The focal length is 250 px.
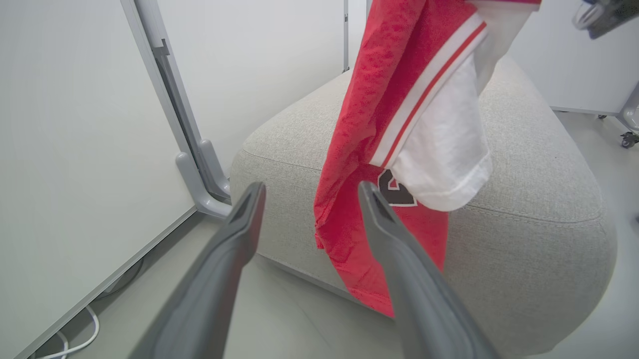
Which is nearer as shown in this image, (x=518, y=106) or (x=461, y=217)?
(x=461, y=217)

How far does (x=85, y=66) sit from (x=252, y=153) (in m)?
0.346

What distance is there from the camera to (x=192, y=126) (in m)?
0.639

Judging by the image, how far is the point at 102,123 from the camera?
1.495ft

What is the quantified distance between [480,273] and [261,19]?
863 mm

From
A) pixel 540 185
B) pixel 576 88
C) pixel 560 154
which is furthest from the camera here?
pixel 576 88

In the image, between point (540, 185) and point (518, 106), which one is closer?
point (540, 185)

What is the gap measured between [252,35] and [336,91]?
15.79 inches

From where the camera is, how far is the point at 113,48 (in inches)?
17.59

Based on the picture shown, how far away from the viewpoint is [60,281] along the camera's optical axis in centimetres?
43.4

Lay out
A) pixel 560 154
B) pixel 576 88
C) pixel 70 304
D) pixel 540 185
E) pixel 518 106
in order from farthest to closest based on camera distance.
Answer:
1. pixel 576 88
2. pixel 70 304
3. pixel 518 106
4. pixel 560 154
5. pixel 540 185

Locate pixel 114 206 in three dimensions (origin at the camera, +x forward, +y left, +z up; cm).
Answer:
(50.2, 43.8, -7.4)

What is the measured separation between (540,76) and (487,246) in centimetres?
125.6

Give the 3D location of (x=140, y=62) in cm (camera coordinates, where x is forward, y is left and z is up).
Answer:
(49.6, 37.7, 23.2)

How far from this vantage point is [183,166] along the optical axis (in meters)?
0.634

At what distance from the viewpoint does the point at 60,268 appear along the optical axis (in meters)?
0.432

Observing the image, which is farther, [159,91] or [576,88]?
[576,88]

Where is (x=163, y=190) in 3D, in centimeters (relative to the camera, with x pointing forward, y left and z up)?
(60.2, 39.2, -4.7)

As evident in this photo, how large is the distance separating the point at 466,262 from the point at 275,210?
0.267m

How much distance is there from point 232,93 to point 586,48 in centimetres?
139.2

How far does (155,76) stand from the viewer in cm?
52.7

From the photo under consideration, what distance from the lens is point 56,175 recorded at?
16.00 inches

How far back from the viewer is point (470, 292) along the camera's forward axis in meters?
0.284
